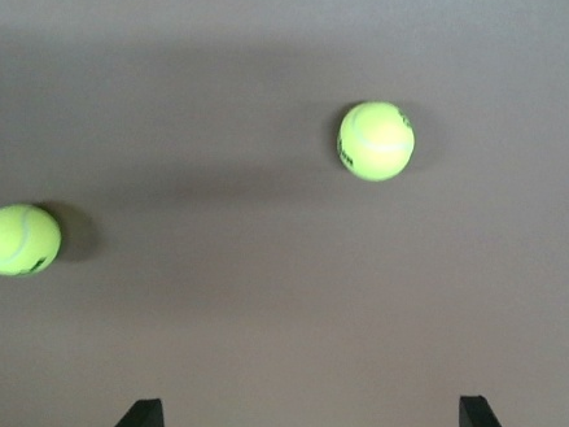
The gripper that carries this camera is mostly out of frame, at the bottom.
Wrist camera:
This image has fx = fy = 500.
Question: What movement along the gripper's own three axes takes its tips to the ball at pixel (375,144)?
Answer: I'd say 3.9 cm to the right, 9.6 cm up and 27.6 cm forward.

